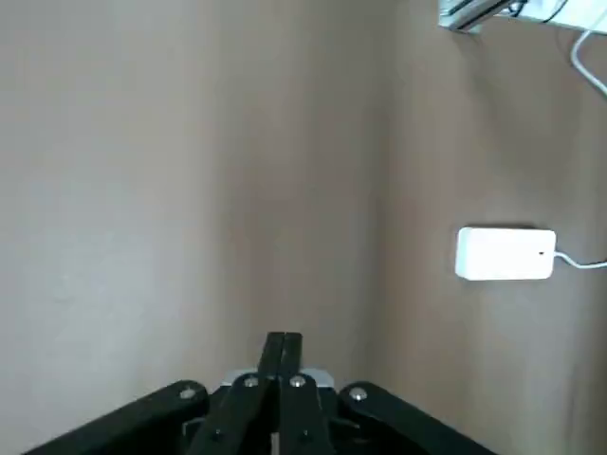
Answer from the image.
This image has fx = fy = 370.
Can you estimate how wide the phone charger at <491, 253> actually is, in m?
0.087 metres.

